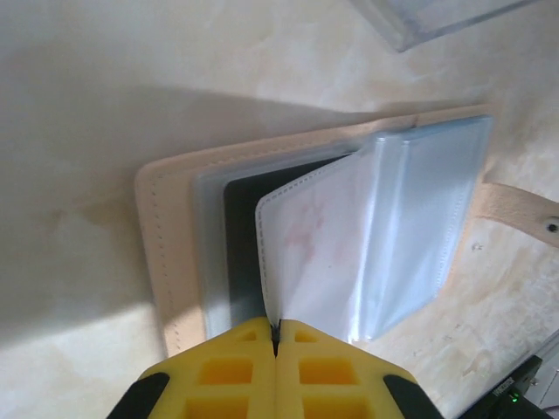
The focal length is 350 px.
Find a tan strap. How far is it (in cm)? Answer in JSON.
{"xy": [519, 209], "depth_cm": 16.1}
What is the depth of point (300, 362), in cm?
6.9
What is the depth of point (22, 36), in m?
0.062
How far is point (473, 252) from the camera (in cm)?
21.1
